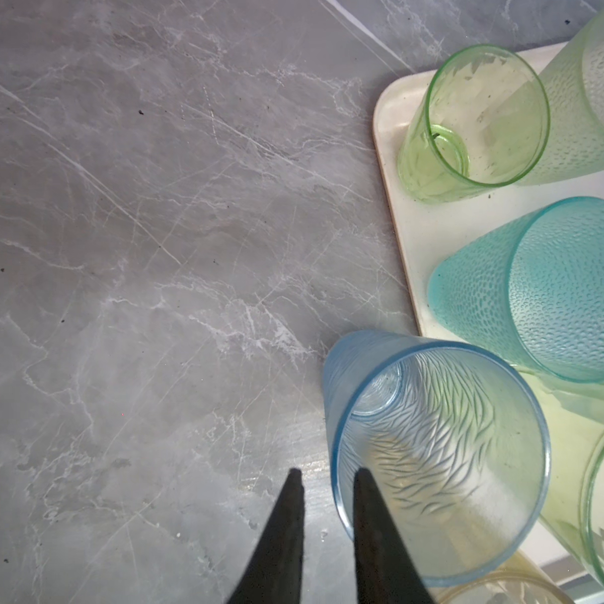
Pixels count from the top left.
gripper advance to level with the tray near (434, 229): 0.196 metres
fingertip plane to the frosted cup near (434, 418): 0.092 metres
fingertip aim correction toward the tray near (434, 229): 0.085 metres right, then 0.012 metres up
the frosted cup near (434, 418) left or right of hand: right
